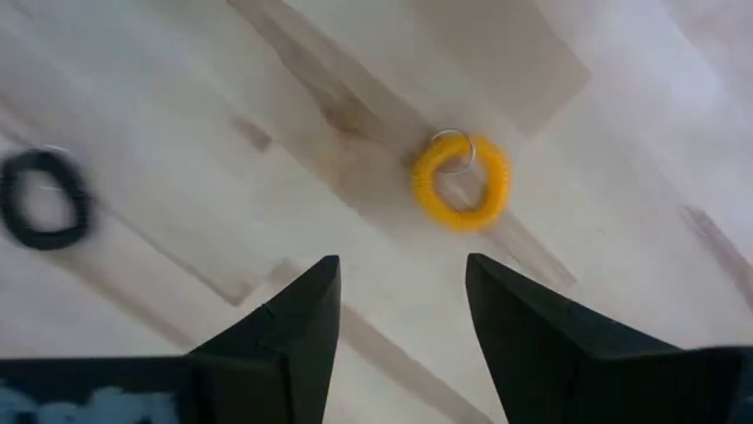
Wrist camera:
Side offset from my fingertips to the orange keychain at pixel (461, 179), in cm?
Approximately 3.5 cm to the right.
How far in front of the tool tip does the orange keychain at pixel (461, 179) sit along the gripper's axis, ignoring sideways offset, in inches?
Something like 3.9 in.
